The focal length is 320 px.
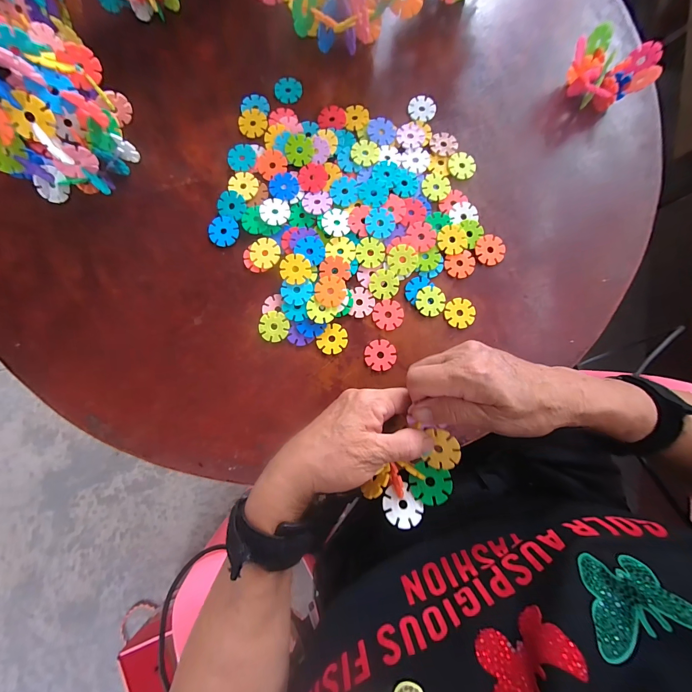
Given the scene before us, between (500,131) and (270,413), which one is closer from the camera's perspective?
(270,413)

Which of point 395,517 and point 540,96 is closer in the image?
point 395,517

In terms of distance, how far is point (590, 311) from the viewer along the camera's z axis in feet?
1.080

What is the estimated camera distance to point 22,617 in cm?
75.8

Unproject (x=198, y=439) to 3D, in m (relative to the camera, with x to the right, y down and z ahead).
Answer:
(-0.147, 0.093, 0.313)

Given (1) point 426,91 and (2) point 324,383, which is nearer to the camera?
(2) point 324,383

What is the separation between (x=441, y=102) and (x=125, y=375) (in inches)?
17.90

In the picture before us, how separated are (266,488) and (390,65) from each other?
18.33 inches

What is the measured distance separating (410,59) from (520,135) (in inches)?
6.17

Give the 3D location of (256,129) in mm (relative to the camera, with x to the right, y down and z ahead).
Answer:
(-101, -242, 353)

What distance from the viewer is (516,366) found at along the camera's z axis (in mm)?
218

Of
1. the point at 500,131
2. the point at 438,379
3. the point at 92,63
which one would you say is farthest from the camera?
the point at 500,131

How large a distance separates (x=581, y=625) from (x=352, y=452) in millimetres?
146

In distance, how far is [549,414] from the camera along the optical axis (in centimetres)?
21.0

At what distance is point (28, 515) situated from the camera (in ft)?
2.601

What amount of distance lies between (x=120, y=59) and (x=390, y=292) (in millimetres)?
402

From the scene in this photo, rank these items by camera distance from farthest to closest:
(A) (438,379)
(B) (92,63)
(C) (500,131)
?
(C) (500,131)
(B) (92,63)
(A) (438,379)

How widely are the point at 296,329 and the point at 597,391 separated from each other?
0.831 ft

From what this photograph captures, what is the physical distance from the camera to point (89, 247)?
332 millimetres

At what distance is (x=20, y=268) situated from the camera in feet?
1.080

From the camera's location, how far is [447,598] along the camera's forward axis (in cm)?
20.2

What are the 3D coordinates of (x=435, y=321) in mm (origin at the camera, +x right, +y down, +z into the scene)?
(94, -26, 330)

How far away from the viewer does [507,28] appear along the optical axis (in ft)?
1.218
